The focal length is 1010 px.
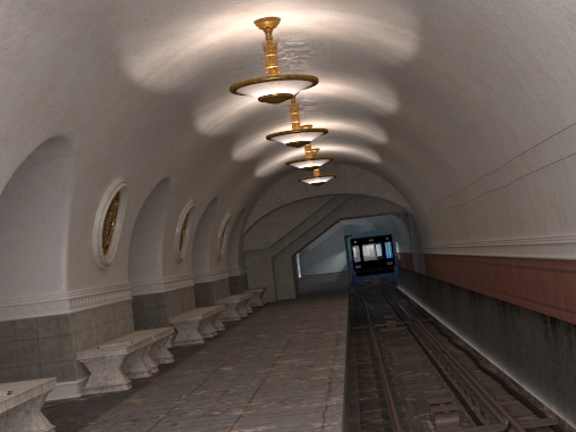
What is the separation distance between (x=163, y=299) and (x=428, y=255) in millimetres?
12619

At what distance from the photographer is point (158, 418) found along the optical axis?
9.39 m

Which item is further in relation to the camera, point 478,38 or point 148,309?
point 148,309

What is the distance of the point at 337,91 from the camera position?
16.5m

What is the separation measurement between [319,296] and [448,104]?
19.5 metres

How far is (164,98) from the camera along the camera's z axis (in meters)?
13.0

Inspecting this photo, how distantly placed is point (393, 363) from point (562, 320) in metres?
10.6

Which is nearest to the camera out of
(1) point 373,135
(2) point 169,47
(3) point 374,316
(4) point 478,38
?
(4) point 478,38

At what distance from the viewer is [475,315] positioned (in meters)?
20.0

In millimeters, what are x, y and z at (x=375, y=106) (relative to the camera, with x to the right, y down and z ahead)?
(1489, -1866, 17037)

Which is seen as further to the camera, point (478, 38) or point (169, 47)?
point (169, 47)

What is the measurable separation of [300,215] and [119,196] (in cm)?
1764

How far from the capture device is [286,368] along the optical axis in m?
12.2

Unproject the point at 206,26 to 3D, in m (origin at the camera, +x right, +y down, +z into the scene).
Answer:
(-0.89, -2.06, 11.00)

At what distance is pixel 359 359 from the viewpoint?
21.7 metres

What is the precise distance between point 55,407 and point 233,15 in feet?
15.4

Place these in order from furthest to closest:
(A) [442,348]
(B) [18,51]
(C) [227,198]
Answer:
1. (C) [227,198]
2. (A) [442,348]
3. (B) [18,51]

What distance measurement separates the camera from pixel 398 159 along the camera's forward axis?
2303cm

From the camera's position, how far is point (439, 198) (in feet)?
71.0

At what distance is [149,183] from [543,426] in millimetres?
7001

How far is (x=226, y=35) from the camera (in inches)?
460

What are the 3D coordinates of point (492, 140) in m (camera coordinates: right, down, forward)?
(2.55, -0.94, 12.40)

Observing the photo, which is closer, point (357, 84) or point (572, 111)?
point (572, 111)
